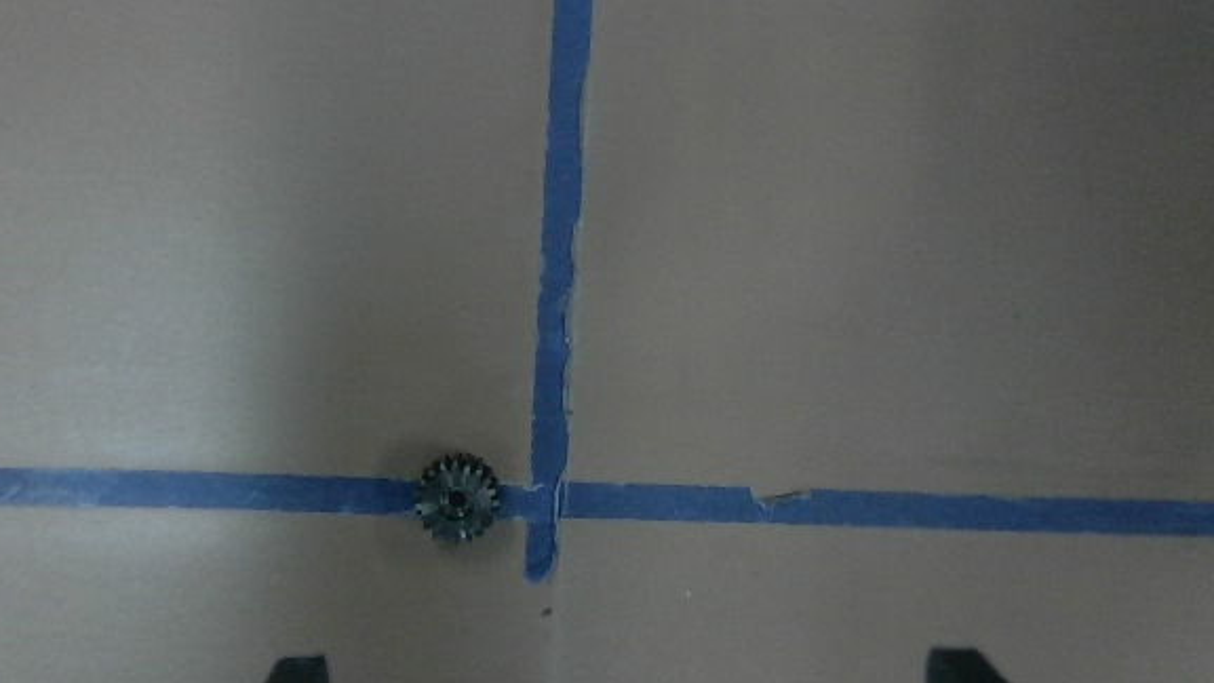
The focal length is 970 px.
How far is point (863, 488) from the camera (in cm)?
25.8
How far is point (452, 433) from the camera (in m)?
0.252
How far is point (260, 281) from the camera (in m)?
0.247
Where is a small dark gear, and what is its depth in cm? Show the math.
Position in the image: (458, 488)
Edge pixels: (457, 454), (457, 540)
Apparent size = 540 - 454 = 86 px
Physical size: about 2.3 cm
Distance = focal length * physical size / apparent size = 970 * 2.3 / 86 = 25.9 cm
